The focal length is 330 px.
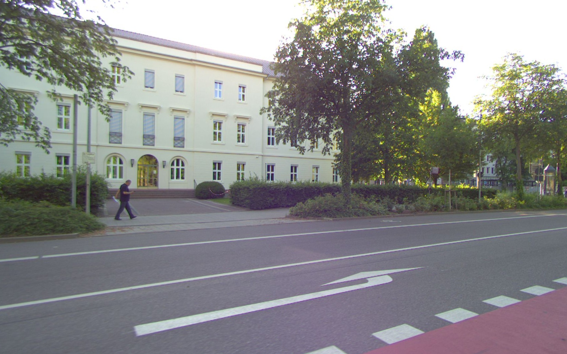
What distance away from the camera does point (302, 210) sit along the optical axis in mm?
16074

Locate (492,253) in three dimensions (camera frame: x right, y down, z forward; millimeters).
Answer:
(4507, 1596, 7130)

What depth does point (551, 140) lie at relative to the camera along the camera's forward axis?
27902mm

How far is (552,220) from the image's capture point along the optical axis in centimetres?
1409

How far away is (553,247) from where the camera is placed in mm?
7905

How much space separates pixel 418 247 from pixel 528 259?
6.79ft

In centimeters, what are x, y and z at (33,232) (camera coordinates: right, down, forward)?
(-717, 151, 943)

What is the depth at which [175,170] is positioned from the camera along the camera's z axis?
1288 inches

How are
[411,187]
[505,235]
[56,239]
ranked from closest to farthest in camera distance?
1. [56,239]
2. [505,235]
3. [411,187]

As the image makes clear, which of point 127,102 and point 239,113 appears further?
point 239,113

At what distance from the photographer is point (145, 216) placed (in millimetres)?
15261

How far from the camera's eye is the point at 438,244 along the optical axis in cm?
803

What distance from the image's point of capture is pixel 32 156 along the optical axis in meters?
26.7

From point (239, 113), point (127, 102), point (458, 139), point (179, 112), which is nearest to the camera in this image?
point (458, 139)

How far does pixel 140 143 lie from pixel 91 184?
16.4m

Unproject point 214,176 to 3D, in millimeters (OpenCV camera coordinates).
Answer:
(-7210, -19, 34473)

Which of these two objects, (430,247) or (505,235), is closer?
(430,247)

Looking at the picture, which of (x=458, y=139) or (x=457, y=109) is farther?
(x=457, y=109)

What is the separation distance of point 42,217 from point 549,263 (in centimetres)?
1274

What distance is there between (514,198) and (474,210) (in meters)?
8.42

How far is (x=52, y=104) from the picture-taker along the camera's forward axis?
27.3m

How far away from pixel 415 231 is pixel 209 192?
2060cm

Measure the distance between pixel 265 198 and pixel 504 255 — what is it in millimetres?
14590
